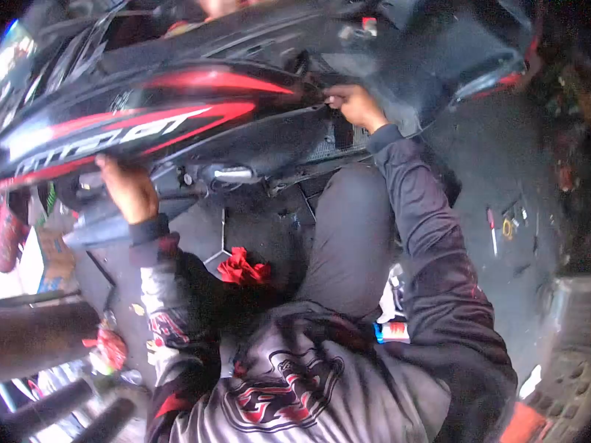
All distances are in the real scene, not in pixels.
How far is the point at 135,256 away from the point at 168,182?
0.848 ft

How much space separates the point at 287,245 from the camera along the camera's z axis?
789 mm

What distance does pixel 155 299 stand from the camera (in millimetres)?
298

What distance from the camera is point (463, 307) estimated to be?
0.187 metres

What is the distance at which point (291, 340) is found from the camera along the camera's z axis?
1.110ft

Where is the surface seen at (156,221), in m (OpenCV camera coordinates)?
(-0.221, -0.001, 0.312)

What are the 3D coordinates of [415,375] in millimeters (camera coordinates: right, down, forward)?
(114, 145, 156)

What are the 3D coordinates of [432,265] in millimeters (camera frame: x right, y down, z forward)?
(187, 59, 264)

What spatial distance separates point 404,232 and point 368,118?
0.707 feet

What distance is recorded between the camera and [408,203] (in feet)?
1.083

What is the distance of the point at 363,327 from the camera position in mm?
418

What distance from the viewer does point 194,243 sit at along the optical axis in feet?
2.468

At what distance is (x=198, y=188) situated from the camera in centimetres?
56.7

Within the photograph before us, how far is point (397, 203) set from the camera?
35.0 cm

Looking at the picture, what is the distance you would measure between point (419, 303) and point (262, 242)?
0.600 m
